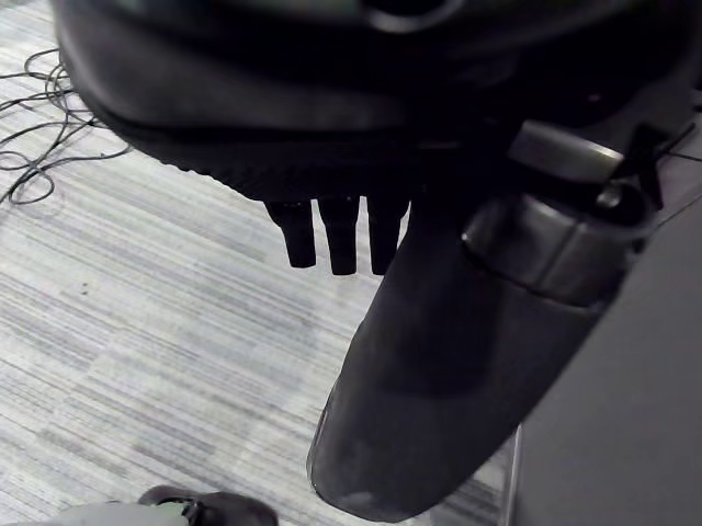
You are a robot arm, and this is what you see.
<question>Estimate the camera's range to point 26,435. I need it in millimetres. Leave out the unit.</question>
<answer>499</answer>
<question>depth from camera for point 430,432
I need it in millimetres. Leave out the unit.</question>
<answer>70</answer>
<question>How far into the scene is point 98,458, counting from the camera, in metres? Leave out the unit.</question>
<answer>0.506</answer>
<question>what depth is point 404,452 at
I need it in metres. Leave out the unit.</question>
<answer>0.075</answer>
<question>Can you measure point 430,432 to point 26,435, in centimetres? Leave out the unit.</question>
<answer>71.8</answer>
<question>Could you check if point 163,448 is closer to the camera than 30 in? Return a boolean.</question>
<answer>true</answer>
